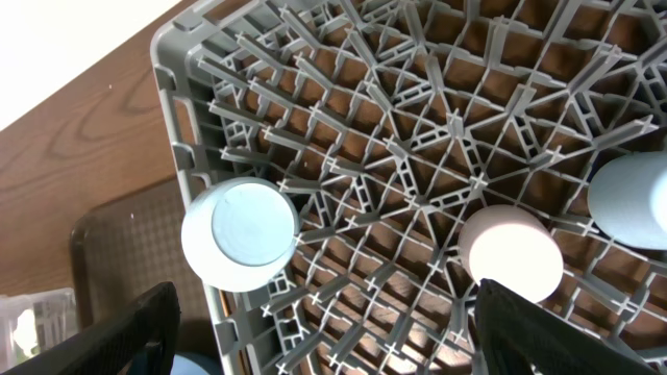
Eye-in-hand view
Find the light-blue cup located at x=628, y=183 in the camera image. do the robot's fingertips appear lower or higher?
Lower
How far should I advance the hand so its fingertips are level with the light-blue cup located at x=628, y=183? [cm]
Roughly 13.8 centimetres
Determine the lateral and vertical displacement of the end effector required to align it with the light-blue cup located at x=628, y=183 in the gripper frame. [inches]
8.0 inches to the right and 0.9 inches down
